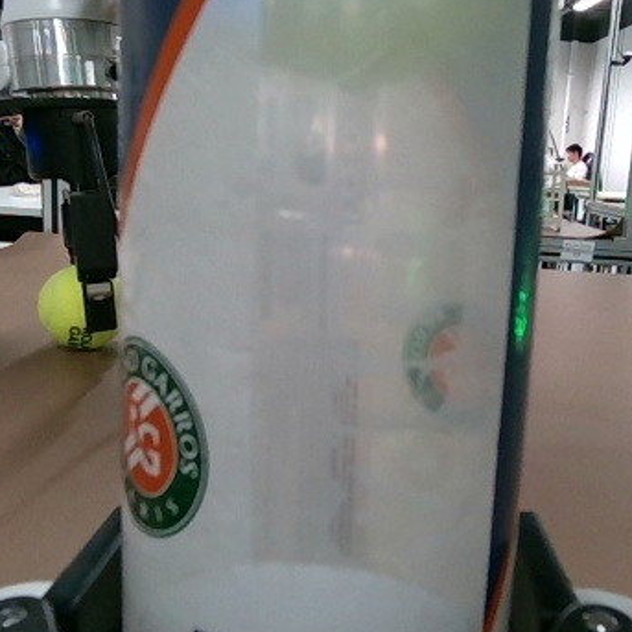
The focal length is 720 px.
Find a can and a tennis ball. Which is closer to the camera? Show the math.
Can: pixel (338, 6), depth ≈ 8.7 cm
Tennis ball: pixel (59, 301), depth ≈ 54.8 cm
Depths: 8.7 < 54.8
Closer: can
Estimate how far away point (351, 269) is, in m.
0.093
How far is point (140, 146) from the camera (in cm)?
10.0
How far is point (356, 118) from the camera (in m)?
0.089
